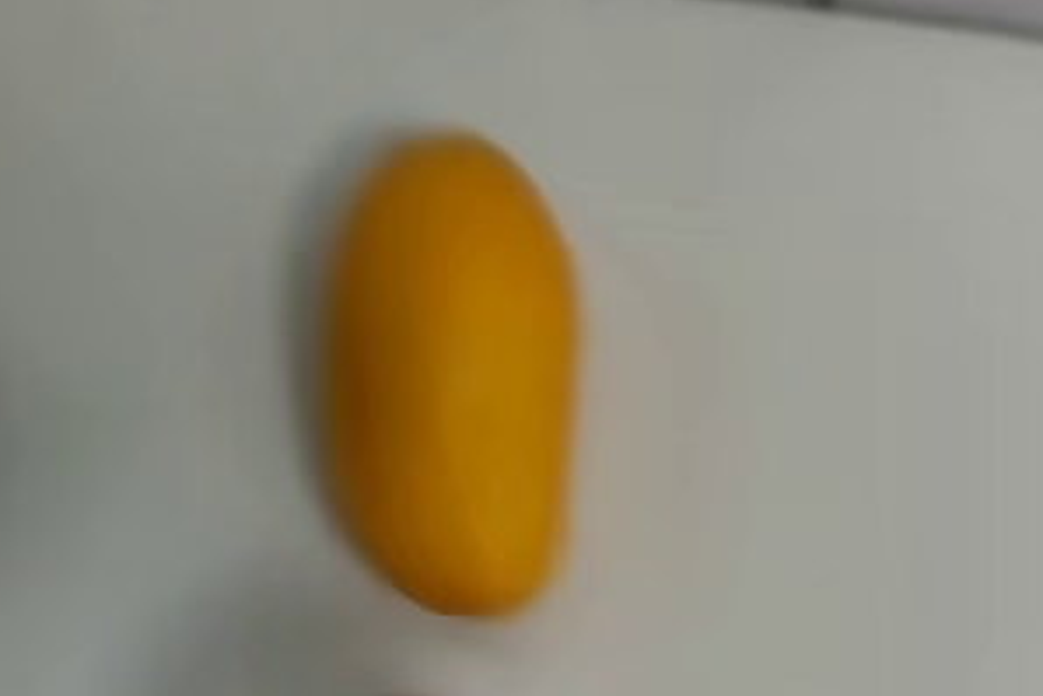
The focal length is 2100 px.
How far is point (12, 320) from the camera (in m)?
0.525
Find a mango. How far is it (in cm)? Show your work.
Pixel: (449, 365)
Edges: (320, 374), (579, 374)
Apparent span = 579 - 320 = 259 px
Actual span ~ 6.2 cm
Depth = focal length * actual span / apparent span = 2100 * 6.2 / 259 = 50.3 cm
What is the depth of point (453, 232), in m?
0.499
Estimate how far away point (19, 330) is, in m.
0.523
